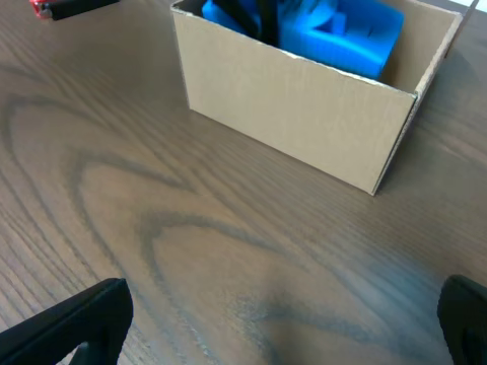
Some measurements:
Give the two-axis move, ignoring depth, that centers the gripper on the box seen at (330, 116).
Right: 0.034 m, up: 0.016 m
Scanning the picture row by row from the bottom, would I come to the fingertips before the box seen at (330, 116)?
Yes
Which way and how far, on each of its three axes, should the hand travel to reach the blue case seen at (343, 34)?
Right: 0.043 m, up: 0.069 m, forward: 0.181 m
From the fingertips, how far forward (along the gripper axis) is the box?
0.159 m
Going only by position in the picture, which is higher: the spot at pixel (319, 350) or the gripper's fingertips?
The gripper's fingertips
